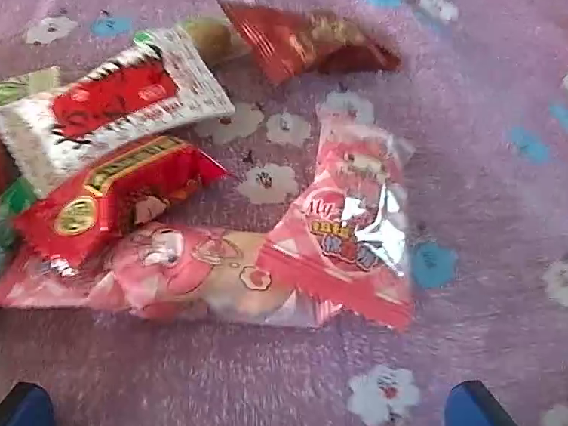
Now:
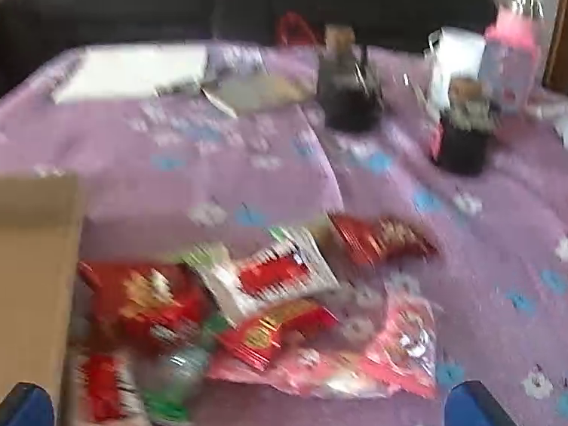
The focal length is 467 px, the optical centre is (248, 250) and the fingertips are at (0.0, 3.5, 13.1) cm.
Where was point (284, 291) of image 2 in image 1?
[129, 125]
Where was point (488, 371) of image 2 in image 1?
[493, 256]
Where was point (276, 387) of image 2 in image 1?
[104, 310]
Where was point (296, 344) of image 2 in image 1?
[144, 220]
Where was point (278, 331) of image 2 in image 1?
[107, 198]
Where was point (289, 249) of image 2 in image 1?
[143, 55]
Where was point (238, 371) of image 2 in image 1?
[32, 285]
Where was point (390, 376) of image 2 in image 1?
[322, 285]
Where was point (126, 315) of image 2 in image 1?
out of view
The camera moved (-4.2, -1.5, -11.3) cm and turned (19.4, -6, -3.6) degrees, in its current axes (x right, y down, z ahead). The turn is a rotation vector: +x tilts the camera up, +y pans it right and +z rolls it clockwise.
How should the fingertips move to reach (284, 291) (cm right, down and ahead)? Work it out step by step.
In image 1: (129, 125)
Lens distortion: small
Without the rotation = (129, 125) rotated by (-19.4, 6, 3.6) degrees = (186, 282)
Disparity in x = 186 - 284 = -98 px
Pixels from centre = 186 - 248 = -62 px
Depth = (focal length × move right - pixels from centre × move ahead) / disparity = (467 × (-4.2) - (-62) × (-11.3)) / (-98) = (-1961.4 - 700.6) / (-98) = -2662 / (-98) = 27.2 cm
Right of the camera = (x - centre x) × depth / focal length = (284 - 248) × 27.2 / 467 = 2.1 cm
Down from the camera = (y - centre y) × depth / focal length = (291 - 250) × 27.2 / 467 = 2.4 cm
From the fingertips = (right, down, depth) - fingertips = (2.1, 2.4, 27.2) - (0.0, 3.5, 13.1) = (2.1, -1.1, 14.1) cm
If I closed now, would that point be between the fingertips? no
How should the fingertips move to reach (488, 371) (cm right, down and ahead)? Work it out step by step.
In image 1: (493, 256)
Lens distortion: too large to triangulate
Estimated depth ≈ 24.3 cm
Right of the camera ≈ 14.2 cm
Down from the camera ≈ 7.1 cm
From the fingertips = (right, down, depth) - fingertips = (14.2, 7.1, 24.3) - (0.0, 3.5, 13.1) = (14.2, 3.6, 11.2) cm
If I closed now, would that point be between the fingertips? no
